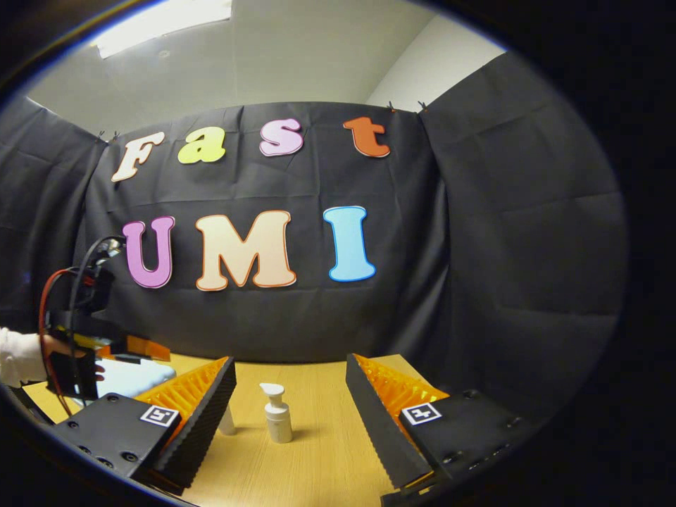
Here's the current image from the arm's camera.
Seen from the camera, the white pump bottle at (x=277, y=415) lies at a depth of 29.0 centimetres.
The camera is separated from the spot at (x=205, y=121) by 92.7 centimetres.
The spot at (x=337, y=270) is at a depth of 80.5 centimetres.
Comparing the spot at (x=313, y=191) and the spot at (x=220, y=268), the more distant object is the spot at (x=313, y=191).
The spot at (x=286, y=198) has a depth from the camera of 85.6 centimetres.
Straight-line distance, the white pump bottle at (x=277, y=415) to the spot at (x=205, y=121): 151.2 centimetres.
